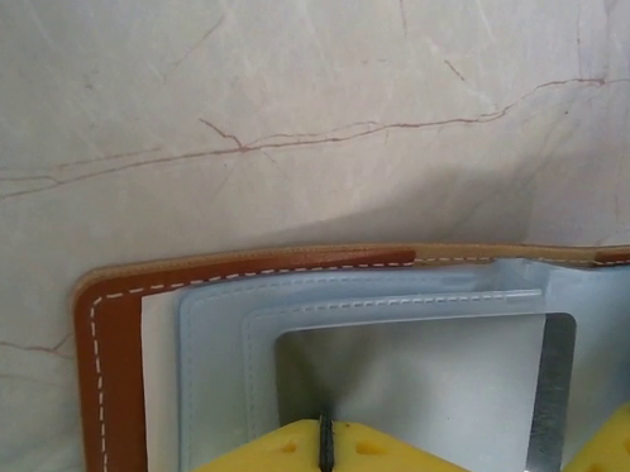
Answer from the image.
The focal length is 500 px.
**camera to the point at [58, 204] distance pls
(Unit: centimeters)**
6

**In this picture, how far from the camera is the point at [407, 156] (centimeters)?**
9

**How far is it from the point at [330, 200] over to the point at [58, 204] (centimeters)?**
4

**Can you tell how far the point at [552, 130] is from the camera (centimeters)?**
12

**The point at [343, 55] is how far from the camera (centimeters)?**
8

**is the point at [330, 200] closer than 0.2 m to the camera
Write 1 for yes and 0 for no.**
1

